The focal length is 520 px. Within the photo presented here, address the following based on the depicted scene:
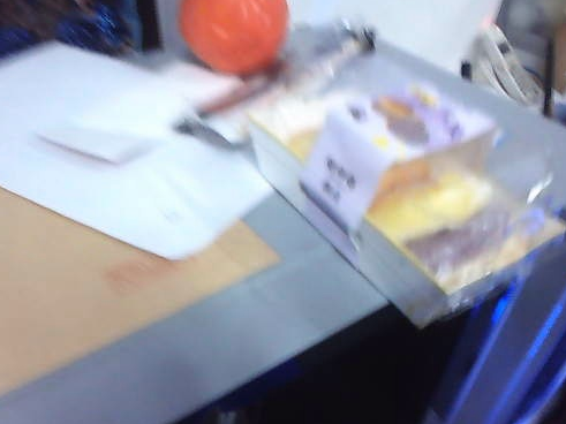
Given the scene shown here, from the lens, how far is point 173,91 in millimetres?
347

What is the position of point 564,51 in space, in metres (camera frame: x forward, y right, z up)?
(0.956, 0.509, 0.292)

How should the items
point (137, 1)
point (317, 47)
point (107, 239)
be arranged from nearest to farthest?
point (107, 239)
point (317, 47)
point (137, 1)

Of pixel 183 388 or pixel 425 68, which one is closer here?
pixel 183 388

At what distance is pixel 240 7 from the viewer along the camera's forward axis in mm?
339

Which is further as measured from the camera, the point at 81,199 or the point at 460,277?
the point at 81,199

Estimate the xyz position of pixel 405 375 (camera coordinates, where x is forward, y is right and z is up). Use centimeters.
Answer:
(39.2, 9.1, -12.1)

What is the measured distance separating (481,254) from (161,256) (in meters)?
0.130

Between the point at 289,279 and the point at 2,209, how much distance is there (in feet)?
0.444

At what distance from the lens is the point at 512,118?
0.373 m

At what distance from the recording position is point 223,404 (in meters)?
0.182

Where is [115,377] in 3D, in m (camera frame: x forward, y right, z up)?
(0.179, -0.057, -0.056)

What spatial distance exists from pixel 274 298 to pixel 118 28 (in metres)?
0.424

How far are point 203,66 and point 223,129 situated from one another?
0.331 feet

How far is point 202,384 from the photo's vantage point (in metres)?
0.181

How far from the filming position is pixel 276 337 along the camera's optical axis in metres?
0.201

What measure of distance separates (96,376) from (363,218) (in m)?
0.114

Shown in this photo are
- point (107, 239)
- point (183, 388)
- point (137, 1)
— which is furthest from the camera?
point (137, 1)

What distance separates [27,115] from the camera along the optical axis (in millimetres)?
303

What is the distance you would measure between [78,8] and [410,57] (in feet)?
1.042

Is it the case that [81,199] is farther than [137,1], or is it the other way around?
[137,1]

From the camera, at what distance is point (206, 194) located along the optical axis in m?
0.263

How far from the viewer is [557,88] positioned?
911 mm
